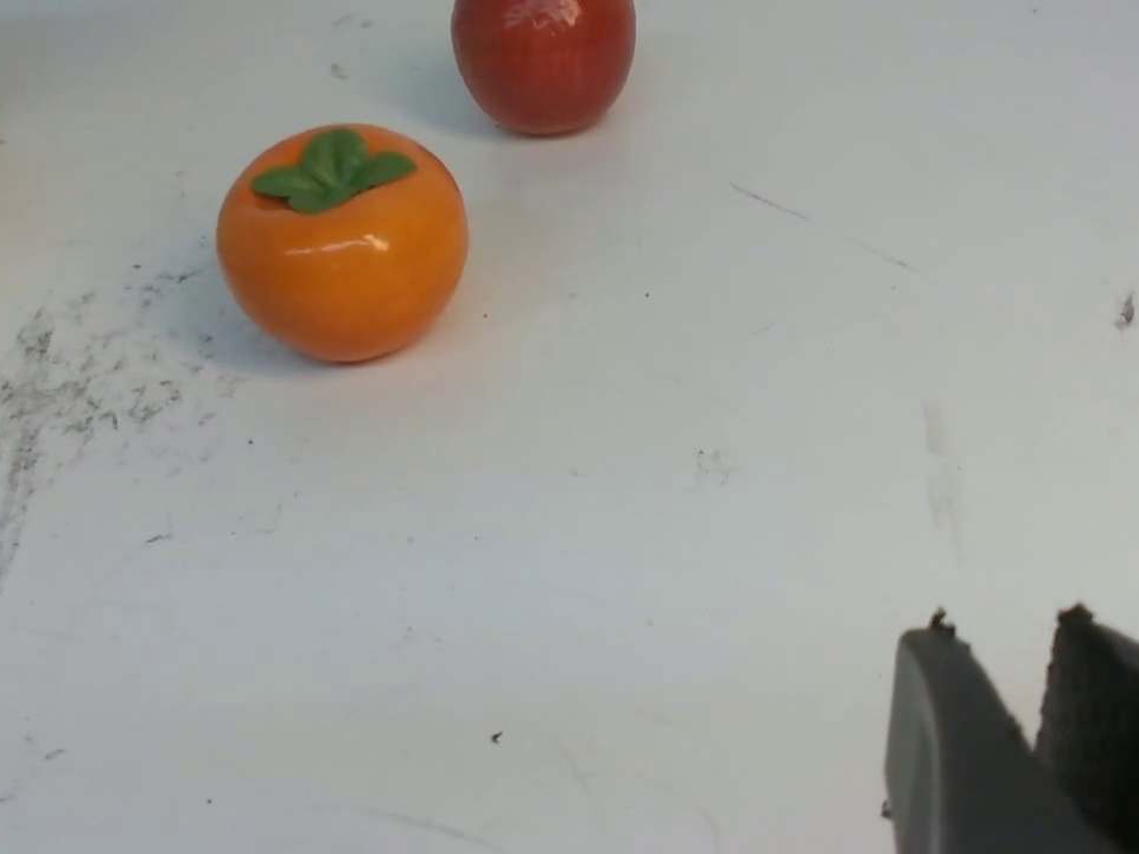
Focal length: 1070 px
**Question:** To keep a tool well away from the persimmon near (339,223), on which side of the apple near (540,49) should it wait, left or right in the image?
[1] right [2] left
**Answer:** 1

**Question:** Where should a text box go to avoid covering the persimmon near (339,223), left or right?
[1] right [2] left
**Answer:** 1

